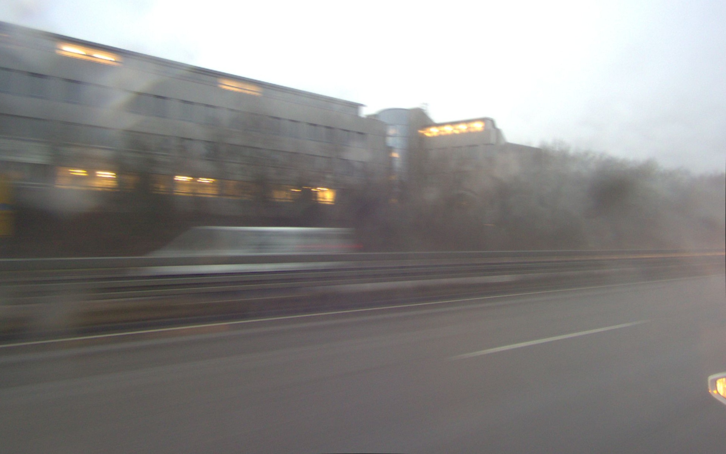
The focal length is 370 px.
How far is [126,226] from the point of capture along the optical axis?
24244mm

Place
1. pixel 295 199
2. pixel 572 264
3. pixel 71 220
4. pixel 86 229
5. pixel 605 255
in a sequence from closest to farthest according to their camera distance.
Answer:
pixel 572 264
pixel 605 255
pixel 86 229
pixel 71 220
pixel 295 199

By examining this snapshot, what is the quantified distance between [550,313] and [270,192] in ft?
77.0

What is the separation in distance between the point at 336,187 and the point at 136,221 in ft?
53.3

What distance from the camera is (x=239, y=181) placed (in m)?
24.9

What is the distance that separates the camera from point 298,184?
98.3 ft

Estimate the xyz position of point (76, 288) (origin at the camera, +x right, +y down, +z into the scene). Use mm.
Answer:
(-5130, 1009, 6616)

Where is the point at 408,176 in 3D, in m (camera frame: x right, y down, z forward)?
(3.92, -4.73, 34.40)

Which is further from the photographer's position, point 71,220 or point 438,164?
point 438,164

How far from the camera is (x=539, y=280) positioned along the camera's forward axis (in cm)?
1256

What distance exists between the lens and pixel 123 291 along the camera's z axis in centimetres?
686

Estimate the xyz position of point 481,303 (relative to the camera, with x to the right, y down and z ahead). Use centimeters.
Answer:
(271, 165, 870)

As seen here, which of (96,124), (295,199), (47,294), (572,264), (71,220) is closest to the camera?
(47,294)

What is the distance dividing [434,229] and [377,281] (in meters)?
30.4

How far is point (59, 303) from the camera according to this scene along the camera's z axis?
23.3ft

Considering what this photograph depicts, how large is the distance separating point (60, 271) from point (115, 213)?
22.0m

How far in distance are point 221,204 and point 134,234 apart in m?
6.55

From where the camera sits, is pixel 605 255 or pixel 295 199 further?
pixel 295 199

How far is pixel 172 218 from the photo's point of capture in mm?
24108

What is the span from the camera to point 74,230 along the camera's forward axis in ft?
75.9

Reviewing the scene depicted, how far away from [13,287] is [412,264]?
8628 millimetres

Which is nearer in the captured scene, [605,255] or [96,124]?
[605,255]

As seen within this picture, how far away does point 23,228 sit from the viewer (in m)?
22.2
